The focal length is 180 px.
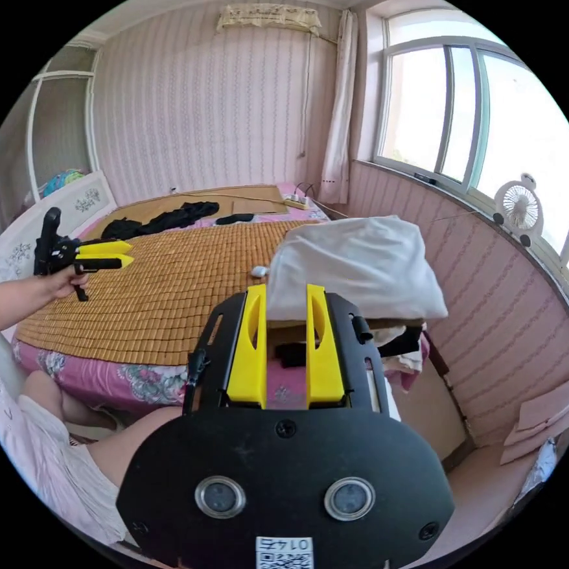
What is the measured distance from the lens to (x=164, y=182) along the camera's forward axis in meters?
1.63

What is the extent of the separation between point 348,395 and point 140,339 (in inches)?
25.95

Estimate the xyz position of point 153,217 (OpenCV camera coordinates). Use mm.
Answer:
(-1082, -553, 1225)

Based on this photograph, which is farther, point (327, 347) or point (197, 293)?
point (197, 293)

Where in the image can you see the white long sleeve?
[356,264]

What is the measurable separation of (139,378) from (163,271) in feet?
1.64

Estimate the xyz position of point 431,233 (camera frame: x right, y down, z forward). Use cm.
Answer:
(94.7, -32.9, 91.5)

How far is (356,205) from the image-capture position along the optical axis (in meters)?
1.78

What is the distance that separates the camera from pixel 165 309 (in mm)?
579

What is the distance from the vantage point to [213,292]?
0.66m

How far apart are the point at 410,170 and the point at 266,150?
1466 mm

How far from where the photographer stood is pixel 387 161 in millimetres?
1388

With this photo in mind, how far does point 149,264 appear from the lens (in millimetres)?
768

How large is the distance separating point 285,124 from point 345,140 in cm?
66.2

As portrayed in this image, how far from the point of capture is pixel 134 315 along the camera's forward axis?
0.54m

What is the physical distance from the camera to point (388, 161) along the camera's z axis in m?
1.38

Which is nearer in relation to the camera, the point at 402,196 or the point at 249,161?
the point at 402,196

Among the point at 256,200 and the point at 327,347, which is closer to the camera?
the point at 327,347
